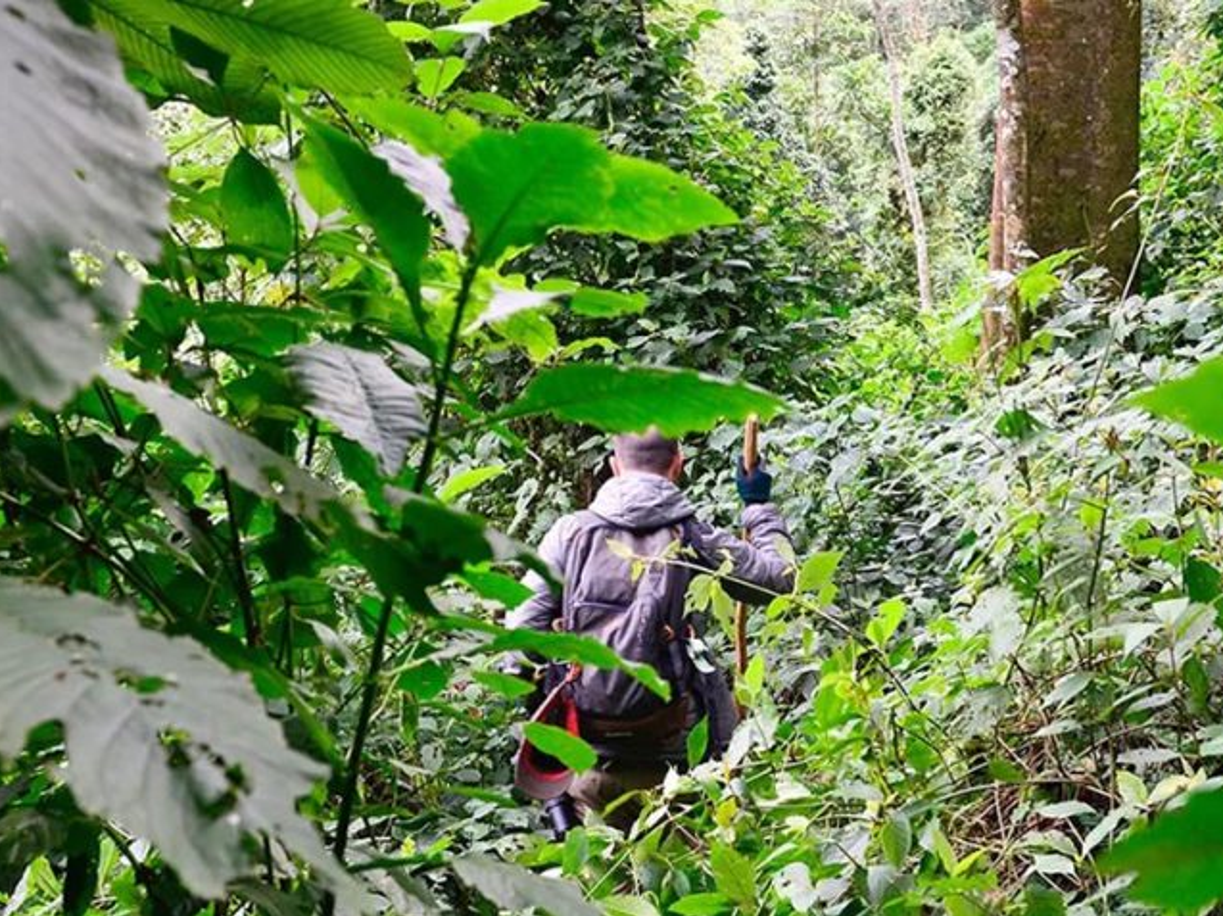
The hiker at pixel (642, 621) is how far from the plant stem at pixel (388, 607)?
About 7.4 ft.
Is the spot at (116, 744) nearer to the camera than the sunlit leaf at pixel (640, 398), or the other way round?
The spot at (116, 744).
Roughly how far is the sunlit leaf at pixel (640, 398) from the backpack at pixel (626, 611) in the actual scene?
About 7.4 ft.
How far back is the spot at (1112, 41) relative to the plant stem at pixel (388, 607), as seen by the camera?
About 11.9 ft.
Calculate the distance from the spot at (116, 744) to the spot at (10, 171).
About 0.9 ft.
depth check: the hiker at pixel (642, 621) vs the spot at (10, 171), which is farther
The hiker at pixel (642, 621).
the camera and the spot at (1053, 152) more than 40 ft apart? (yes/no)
No.
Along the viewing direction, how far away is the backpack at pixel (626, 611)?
About 11.0 ft.
